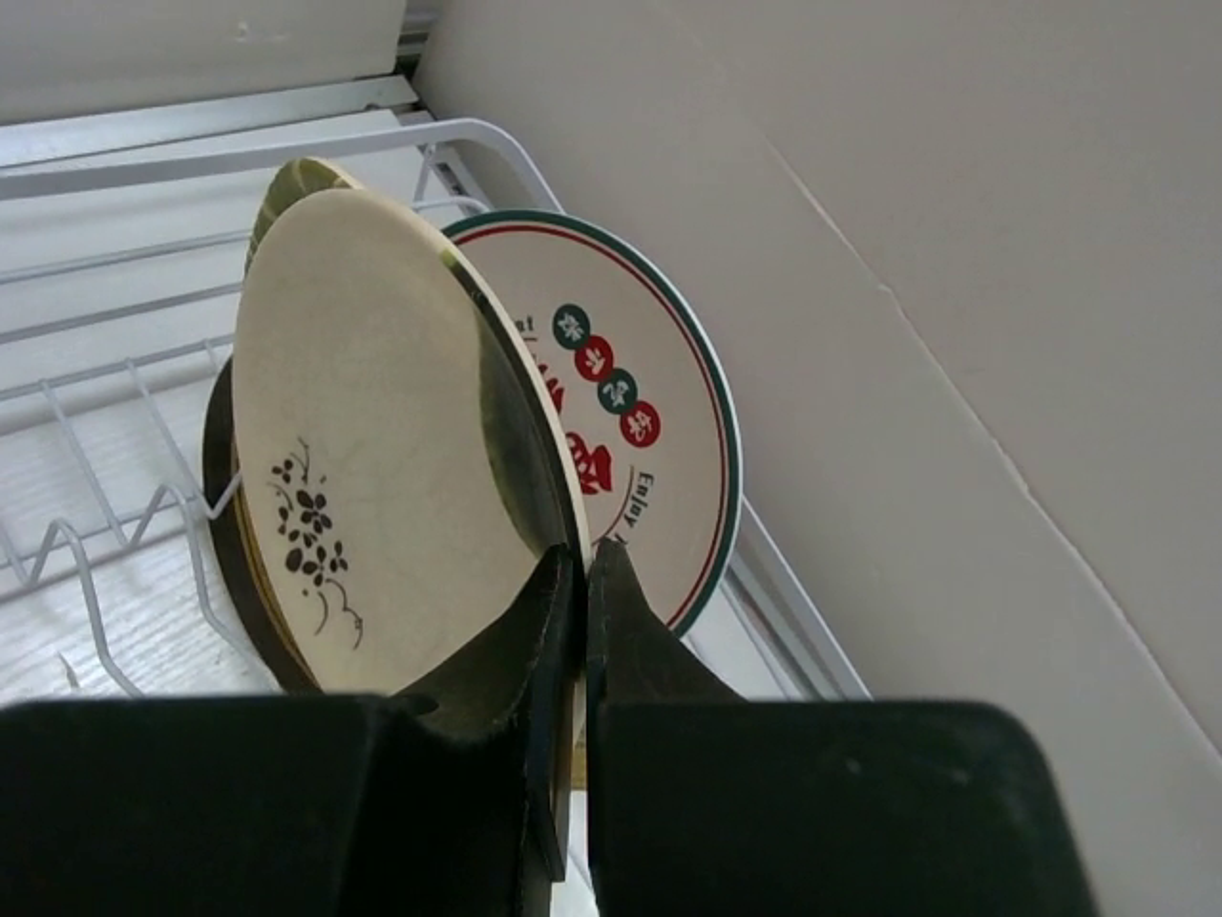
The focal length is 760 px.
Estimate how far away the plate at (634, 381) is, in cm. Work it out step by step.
Physical size ~ 14.0 cm
Edge pixels: (542, 213), (718, 580)
Size in the image = sqrt((718 - 542)**2 + (580 - 213)**2) = 407 px
Depth = focal length * physical size / size in the image = 760 * 14.0 / 407 = 26.1 cm
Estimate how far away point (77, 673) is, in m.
0.27
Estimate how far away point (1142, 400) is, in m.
0.29
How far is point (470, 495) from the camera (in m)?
0.17
